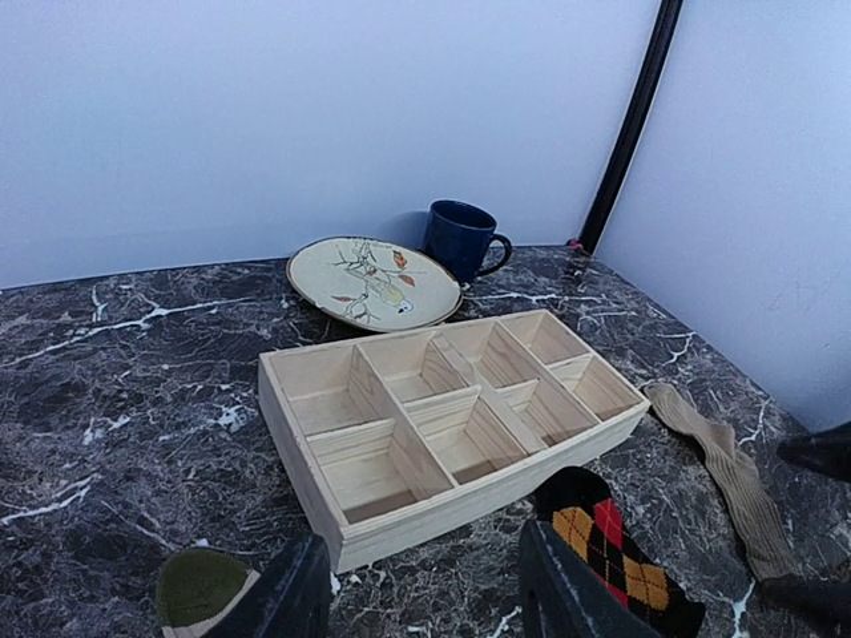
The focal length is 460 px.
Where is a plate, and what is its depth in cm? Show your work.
Pixel: (379, 286)
Edge pixels: (290, 259), (455, 310)
Apparent span = √((455 - 290)² + (310 - 259)²) = 173 px
True span ≈ 19.8 cm
Depth = focal length × true span / apparent span = 460 × 19.8 / 173 = 52.6 cm
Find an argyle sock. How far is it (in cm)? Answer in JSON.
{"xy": [575, 501], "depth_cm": 31.9}
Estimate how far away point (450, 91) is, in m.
0.568
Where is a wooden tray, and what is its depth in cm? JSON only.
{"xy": [408, 435], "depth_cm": 30.7}
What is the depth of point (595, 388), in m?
0.433
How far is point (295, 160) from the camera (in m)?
0.522
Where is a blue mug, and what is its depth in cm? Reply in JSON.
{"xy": [459, 231], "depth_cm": 55.7}
